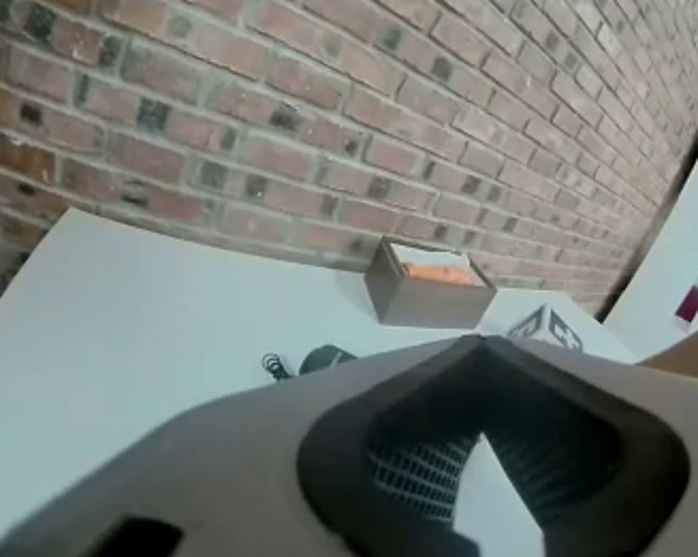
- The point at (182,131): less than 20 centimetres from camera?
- no
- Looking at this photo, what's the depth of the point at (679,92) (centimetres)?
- approx. 58.7 centimetres
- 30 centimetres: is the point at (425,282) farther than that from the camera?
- yes
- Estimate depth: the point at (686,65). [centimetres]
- approx. 51.3 centimetres
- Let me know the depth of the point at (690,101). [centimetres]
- approx. 62.4 centimetres
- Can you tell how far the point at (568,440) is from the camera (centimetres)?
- approx. 7.0 centimetres
